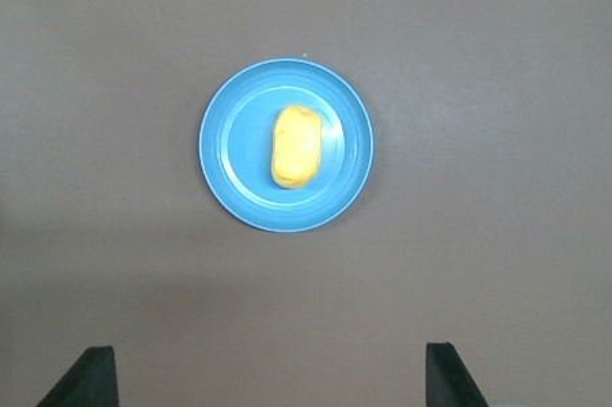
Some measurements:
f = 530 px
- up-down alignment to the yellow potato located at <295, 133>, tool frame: Up: 4.3 cm.
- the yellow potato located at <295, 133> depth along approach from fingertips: 41.1 cm.
